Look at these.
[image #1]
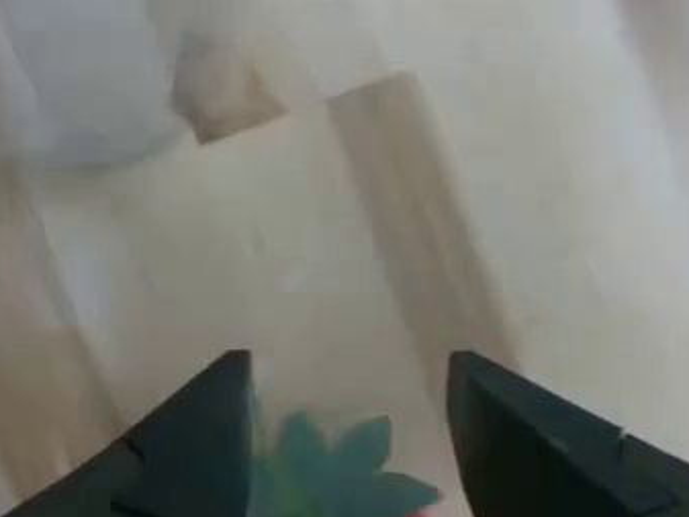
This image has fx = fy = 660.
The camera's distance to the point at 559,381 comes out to 5.3 in.
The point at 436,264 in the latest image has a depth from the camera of 5.1 in.
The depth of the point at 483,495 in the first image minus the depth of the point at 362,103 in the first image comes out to -1.3 in.
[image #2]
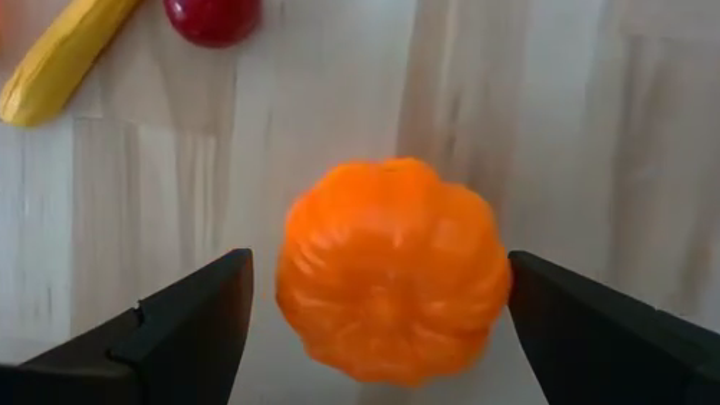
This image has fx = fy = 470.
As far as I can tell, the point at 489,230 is 3.8 in from the camera.
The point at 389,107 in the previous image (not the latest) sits 5.1 in from the camera.
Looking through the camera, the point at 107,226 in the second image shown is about 5.0 in away.
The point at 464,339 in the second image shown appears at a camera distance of 3.7 in.
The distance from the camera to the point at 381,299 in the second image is 3.7 in.
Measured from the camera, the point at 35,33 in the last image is 4.5 in away.
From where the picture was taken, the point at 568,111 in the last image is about 4.8 in away.
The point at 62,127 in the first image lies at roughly 4.7 in from the camera.
